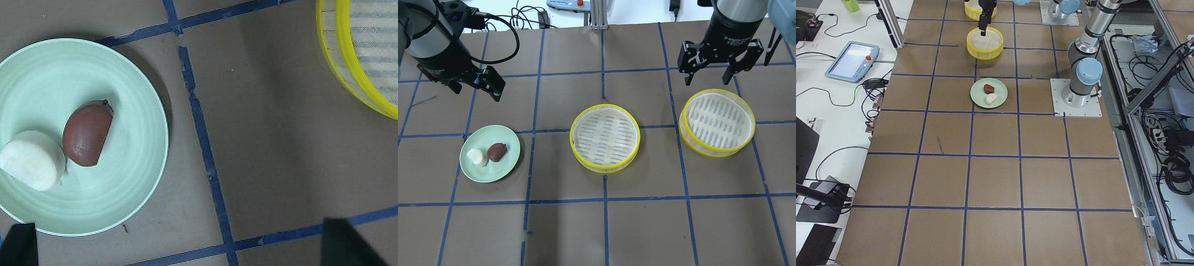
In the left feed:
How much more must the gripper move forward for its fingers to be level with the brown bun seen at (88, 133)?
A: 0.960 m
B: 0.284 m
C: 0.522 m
B: 0.284 m
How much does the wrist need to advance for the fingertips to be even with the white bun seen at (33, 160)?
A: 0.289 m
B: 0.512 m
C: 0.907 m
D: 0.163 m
A: 0.289 m
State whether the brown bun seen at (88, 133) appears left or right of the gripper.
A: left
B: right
A: left
